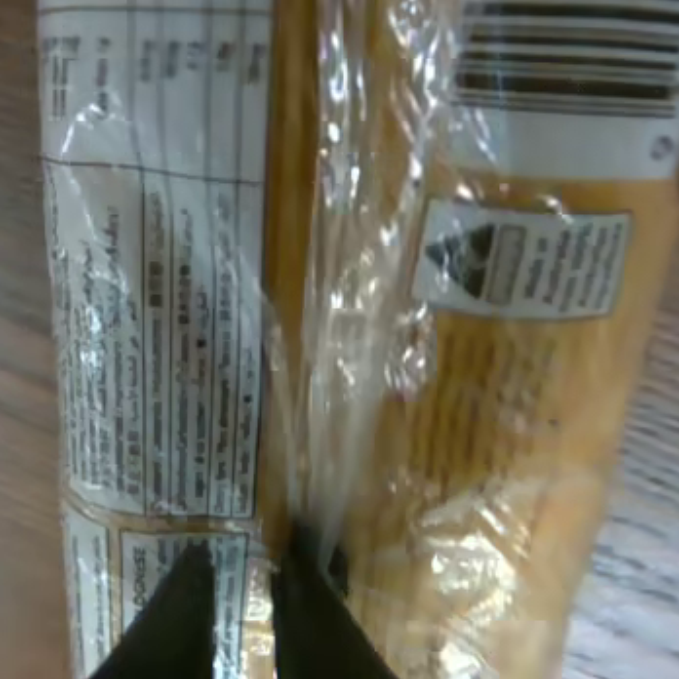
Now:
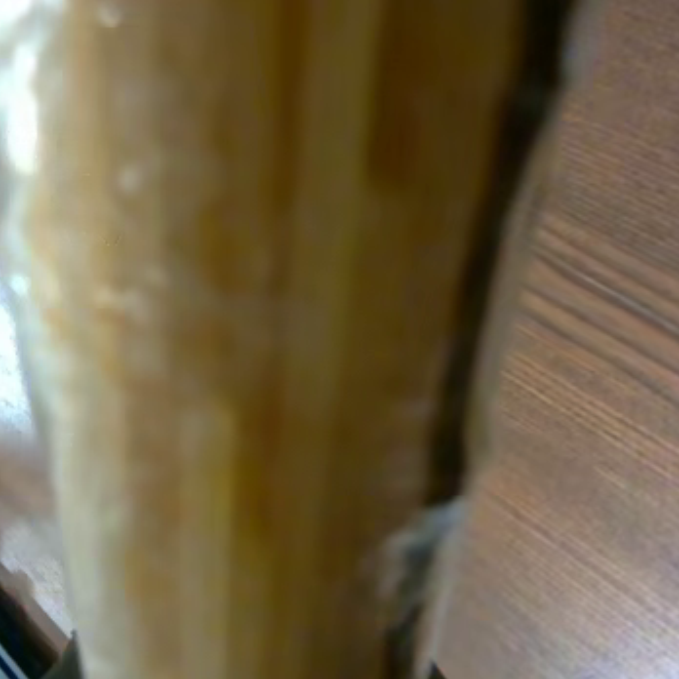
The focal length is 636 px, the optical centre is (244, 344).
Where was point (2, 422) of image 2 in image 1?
out of view
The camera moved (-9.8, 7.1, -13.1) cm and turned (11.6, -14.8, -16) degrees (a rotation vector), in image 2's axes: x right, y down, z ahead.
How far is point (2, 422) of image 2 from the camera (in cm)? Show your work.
Same point in image 1: out of view, so can't triangulate
Depth by eye ~ 40.7 cm
